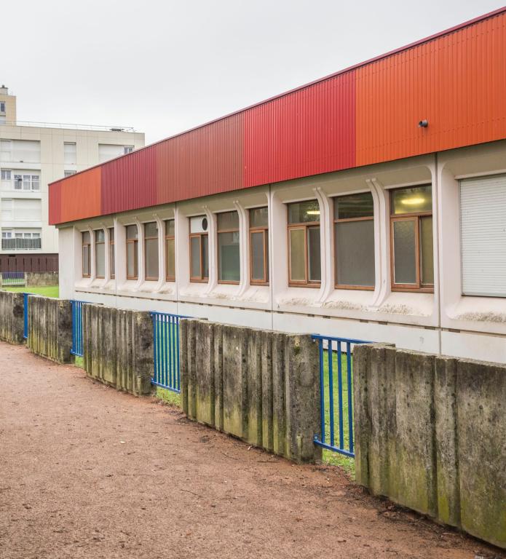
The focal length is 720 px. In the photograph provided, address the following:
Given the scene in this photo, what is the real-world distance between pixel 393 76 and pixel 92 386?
7920mm

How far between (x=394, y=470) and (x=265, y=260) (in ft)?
44.5

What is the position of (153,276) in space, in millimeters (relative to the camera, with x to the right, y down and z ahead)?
(-3578, -92, 26172)

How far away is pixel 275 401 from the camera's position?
23.6 ft

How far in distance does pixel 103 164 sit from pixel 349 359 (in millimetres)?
23393

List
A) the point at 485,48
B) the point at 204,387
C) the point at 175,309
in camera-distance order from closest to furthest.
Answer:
the point at 204,387
the point at 485,48
the point at 175,309

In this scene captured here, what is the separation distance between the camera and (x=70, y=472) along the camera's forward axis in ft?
21.9

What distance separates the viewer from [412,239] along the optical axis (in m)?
14.4

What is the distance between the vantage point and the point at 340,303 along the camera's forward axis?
15.8 m

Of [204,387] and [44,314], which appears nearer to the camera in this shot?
[204,387]

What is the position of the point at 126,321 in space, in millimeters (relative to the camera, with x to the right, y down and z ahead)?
(-1919, 634, 10969)

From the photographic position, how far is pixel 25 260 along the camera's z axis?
69938 millimetres

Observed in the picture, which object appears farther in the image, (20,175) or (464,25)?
(20,175)

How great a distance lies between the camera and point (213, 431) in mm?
8305

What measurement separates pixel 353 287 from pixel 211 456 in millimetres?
9204

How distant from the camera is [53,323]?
1471 cm

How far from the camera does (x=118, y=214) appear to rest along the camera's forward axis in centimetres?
2816

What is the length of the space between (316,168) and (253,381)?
30.4 feet

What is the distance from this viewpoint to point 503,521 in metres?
4.68

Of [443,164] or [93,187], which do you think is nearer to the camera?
[443,164]

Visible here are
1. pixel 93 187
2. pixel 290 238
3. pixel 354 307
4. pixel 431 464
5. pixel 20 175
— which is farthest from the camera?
pixel 20 175

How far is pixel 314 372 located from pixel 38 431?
11.7 feet

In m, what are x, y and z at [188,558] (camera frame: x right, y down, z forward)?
(-0.41, 1.79, 4.64)
